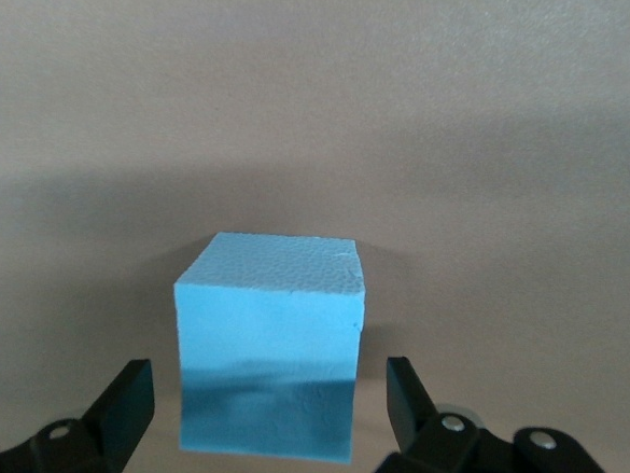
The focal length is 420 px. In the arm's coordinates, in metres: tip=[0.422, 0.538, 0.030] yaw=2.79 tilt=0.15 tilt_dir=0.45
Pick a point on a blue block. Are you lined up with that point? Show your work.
Blue block: pixel (269, 306)
Where the gripper would land: (270, 367)
Offset right in the image: about 0.004 m
Offset up in the image: about 0.038 m
Image right, in the arm's axes = (cos(yaw), sin(yaw)) = (cos(2.79), sin(2.79)) = (-0.939, 0.344)
Image up, in the arm's axes = (-sin(yaw), cos(yaw)) = (-0.344, -0.939)
Move = offset right * image right + offset up * image up = 0.004 * (-0.939, 0.344) + 0.038 * (-0.344, -0.939) = (-0.017, -0.034) m
Target = tip + move = (0.422, 0.538) + (-0.017, -0.034) = (0.405, 0.504) m
Length of the move = sqrt((-0.017)^2 + (-0.034)^2) = 0.038 m
Lined up (within 0.02 m)? 0.038 >= 0.02, so no
